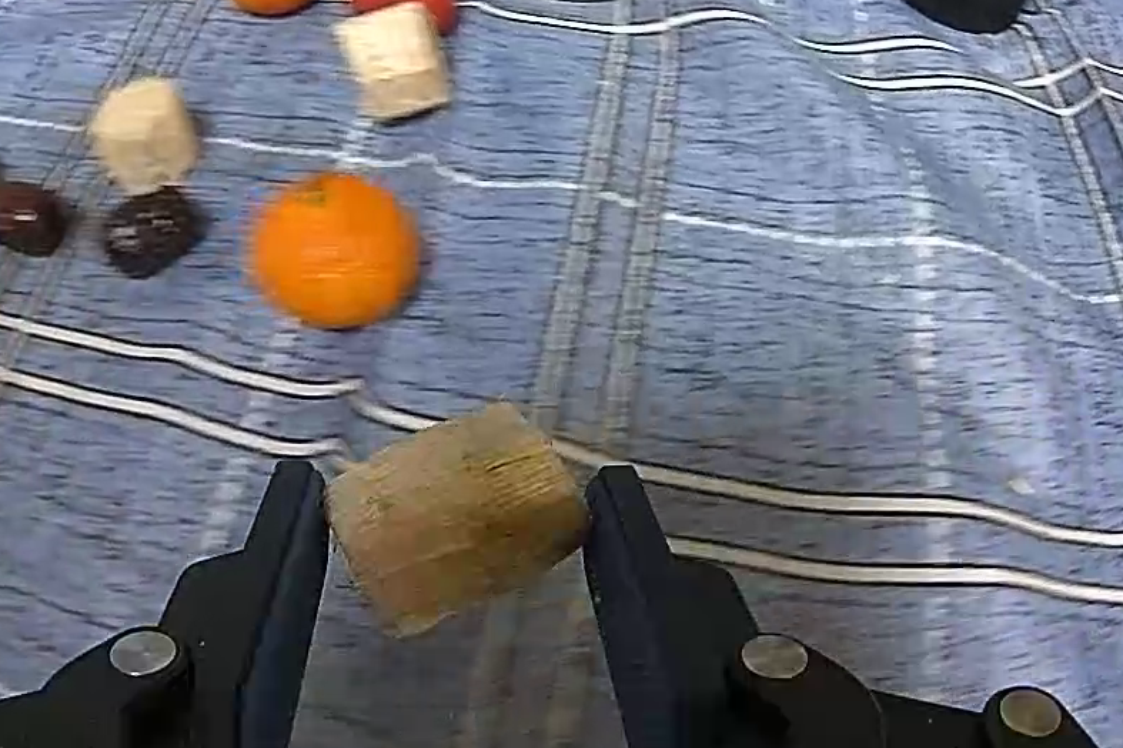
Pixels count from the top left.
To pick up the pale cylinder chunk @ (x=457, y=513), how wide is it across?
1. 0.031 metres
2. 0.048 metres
1.
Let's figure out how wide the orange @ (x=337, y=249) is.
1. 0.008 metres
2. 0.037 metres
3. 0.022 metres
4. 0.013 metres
2.
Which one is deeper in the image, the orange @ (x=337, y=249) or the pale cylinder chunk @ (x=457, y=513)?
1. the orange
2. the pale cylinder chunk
1.
